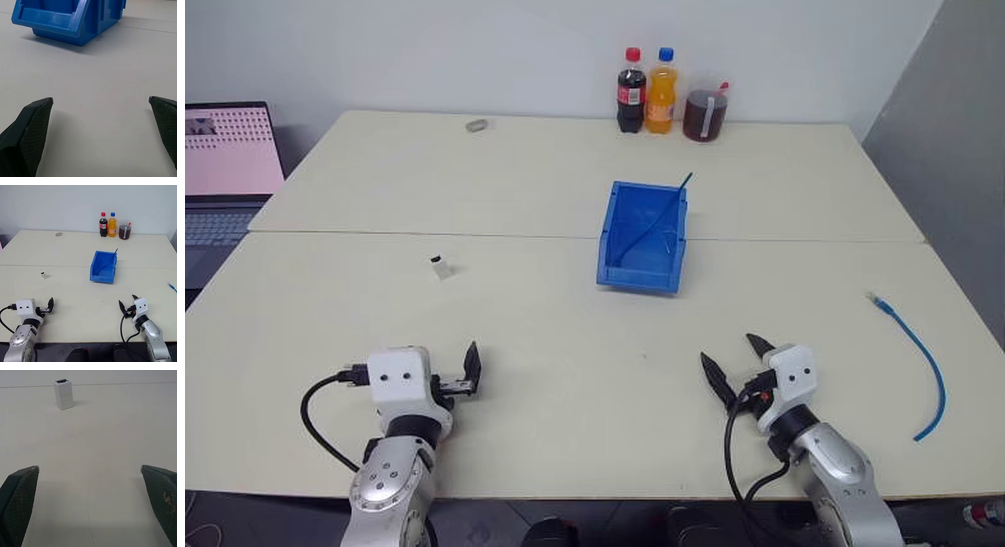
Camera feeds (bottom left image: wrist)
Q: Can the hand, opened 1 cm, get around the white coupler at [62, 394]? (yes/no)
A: No.
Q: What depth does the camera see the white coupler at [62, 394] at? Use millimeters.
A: 194 mm.
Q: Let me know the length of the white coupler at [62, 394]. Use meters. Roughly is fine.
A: 0.04 m.
